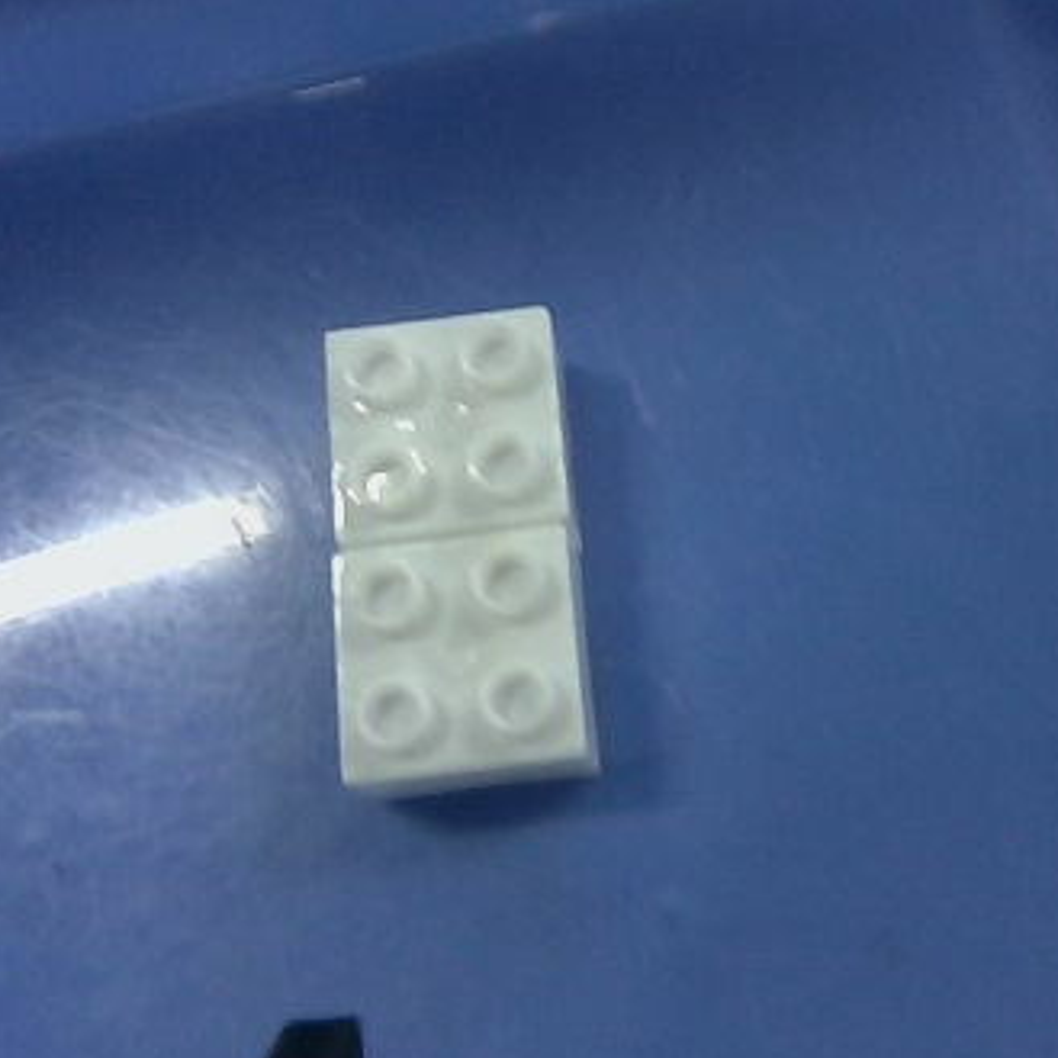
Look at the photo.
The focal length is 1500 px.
> how wide the small white block located at 461,654 is? A rough figure will do.
About 0.03 meters
